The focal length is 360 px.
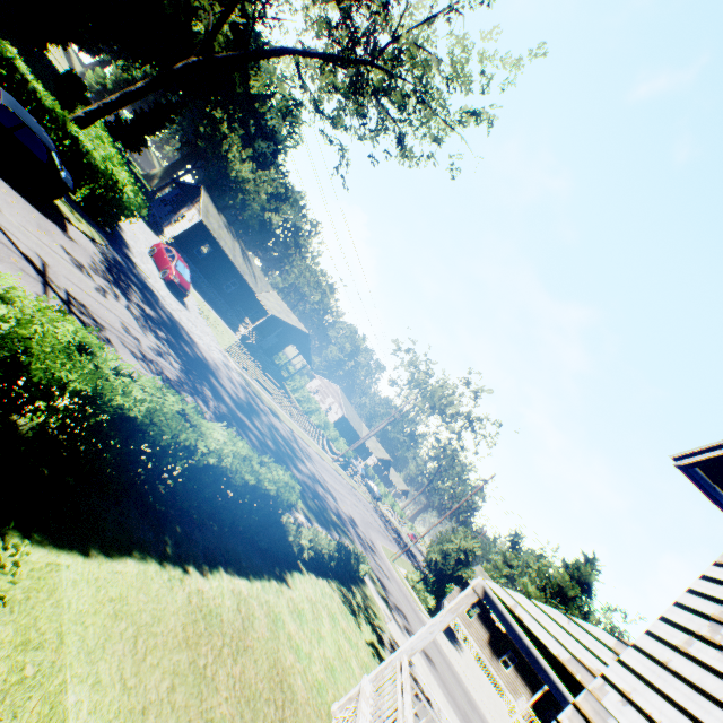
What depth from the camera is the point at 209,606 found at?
6.73m

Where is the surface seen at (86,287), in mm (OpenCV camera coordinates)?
(-8703, -2341, 11438)

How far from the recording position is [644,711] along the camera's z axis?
3381 millimetres

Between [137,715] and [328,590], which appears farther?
[328,590]

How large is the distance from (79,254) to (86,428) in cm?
1083

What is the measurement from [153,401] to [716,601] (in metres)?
7.52

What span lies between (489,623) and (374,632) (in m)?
32.2

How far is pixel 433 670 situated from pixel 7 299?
2342cm

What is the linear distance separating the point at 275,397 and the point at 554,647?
2870 centimetres

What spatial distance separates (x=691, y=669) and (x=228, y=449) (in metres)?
7.56

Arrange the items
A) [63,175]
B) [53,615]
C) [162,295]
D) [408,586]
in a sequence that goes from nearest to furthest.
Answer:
[53,615]
[63,175]
[162,295]
[408,586]

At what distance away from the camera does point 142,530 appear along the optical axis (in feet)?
21.3

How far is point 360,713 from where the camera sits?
684cm

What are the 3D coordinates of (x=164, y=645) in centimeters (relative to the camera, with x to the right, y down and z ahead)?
(-289, 416, 529)

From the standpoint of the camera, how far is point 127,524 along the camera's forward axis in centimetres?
623

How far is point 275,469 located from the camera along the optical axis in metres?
9.99

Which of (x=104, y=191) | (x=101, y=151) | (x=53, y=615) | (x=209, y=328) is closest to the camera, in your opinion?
(x=53, y=615)

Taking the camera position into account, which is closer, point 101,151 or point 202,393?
point 202,393

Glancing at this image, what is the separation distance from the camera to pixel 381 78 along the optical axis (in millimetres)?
18750

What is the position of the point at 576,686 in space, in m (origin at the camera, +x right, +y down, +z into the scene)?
(2.97, 4.48, 4.99)

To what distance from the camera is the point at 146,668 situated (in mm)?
4812

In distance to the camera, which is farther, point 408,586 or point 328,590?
point 408,586

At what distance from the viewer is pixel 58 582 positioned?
178 inches
